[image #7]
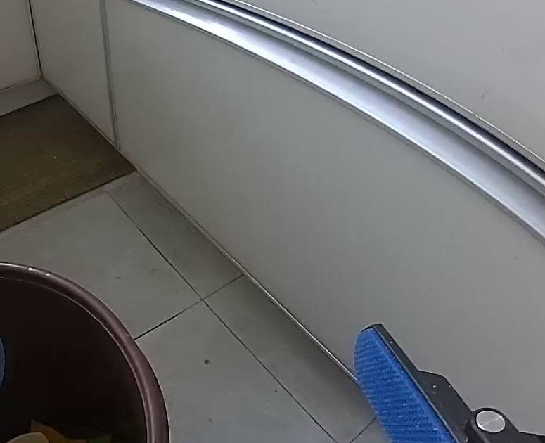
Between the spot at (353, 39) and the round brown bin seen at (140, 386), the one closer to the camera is the round brown bin seen at (140, 386).
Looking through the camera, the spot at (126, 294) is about 23.8 in away.
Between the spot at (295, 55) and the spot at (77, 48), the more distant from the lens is the spot at (77, 48).
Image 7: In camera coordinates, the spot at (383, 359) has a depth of 3.9 in.
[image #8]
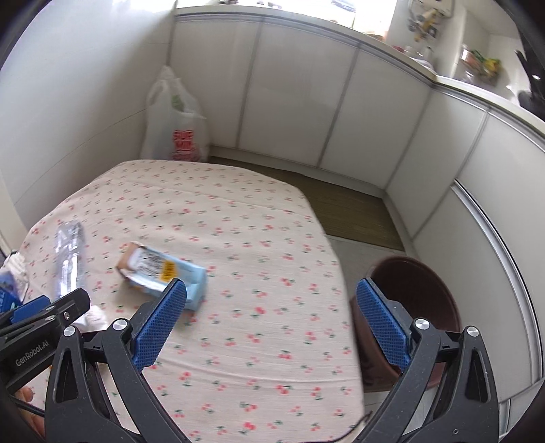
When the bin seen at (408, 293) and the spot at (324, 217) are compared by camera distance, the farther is the spot at (324, 217).
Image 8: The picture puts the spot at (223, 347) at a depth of 8.4 in.
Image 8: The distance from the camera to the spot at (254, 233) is 14.1 in.
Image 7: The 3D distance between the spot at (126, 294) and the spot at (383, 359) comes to 22.2 in.
